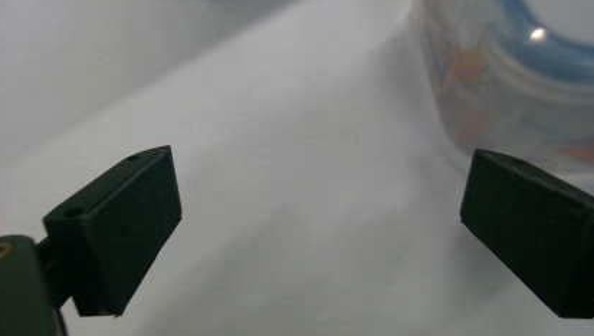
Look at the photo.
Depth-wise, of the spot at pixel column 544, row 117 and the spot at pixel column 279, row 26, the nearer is the spot at pixel column 544, row 117.
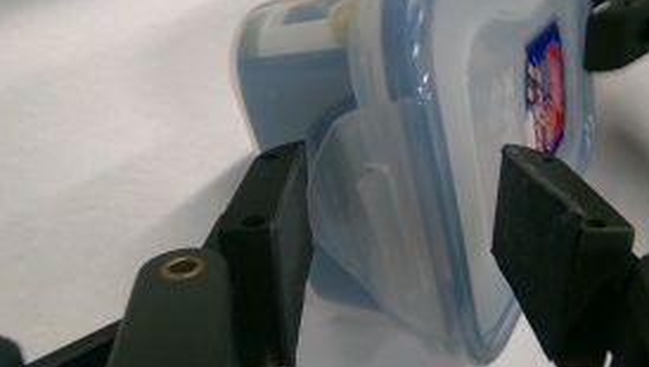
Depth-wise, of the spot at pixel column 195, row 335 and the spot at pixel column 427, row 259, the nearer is the spot at pixel column 195, row 335.
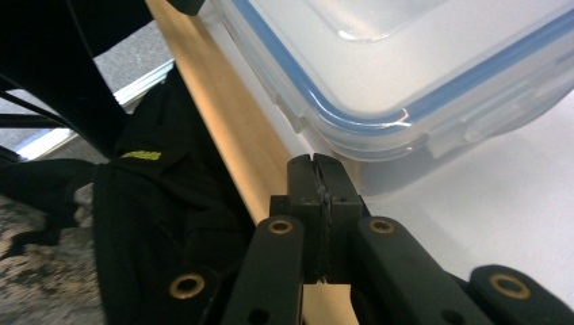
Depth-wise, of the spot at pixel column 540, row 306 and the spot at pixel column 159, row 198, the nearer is the spot at pixel column 540, row 306.
